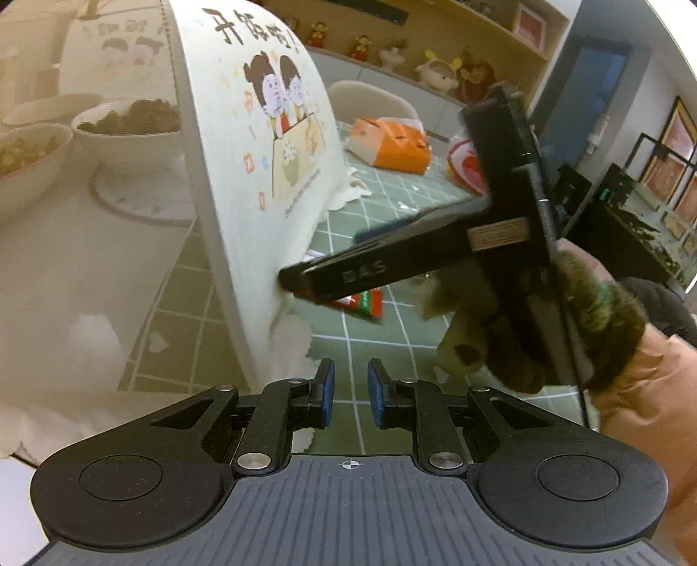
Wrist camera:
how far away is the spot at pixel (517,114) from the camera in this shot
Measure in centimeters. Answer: 11.1 cm
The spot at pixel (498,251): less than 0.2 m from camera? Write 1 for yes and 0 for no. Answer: 1
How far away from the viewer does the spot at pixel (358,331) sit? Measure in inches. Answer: 9.3 in
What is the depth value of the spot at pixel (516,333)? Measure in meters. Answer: 0.168 m
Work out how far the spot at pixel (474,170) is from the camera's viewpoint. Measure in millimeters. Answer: 637 mm
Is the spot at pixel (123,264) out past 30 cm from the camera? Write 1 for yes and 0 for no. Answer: 0
